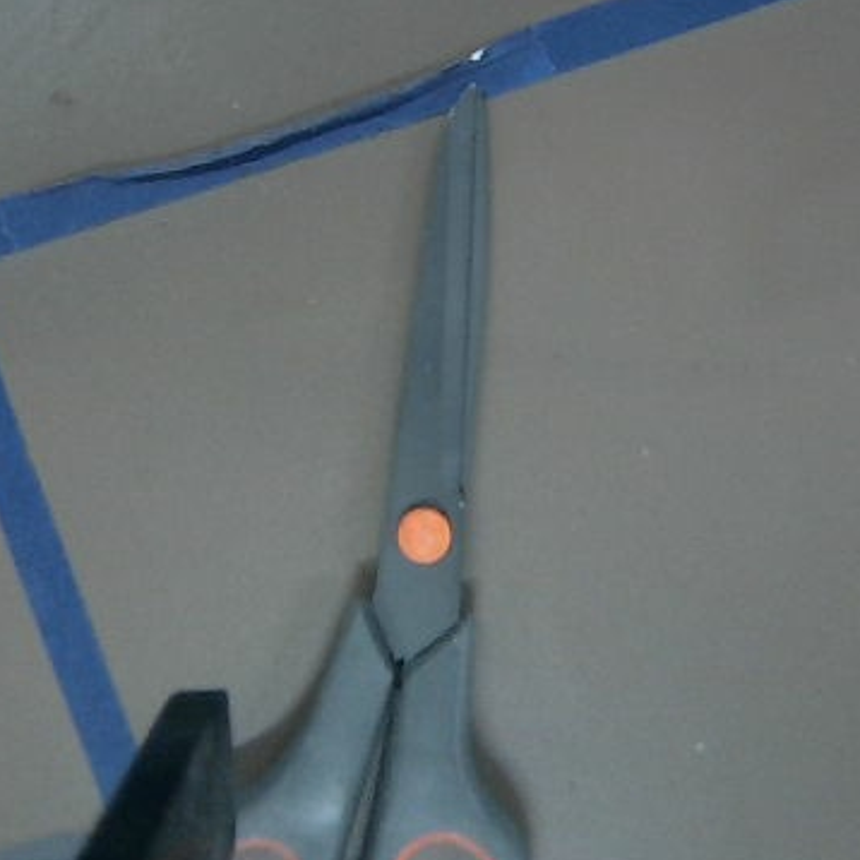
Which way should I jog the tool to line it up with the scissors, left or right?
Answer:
left
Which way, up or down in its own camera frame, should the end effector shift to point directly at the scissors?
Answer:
down
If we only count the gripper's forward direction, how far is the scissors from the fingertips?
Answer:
about 0.045 metres
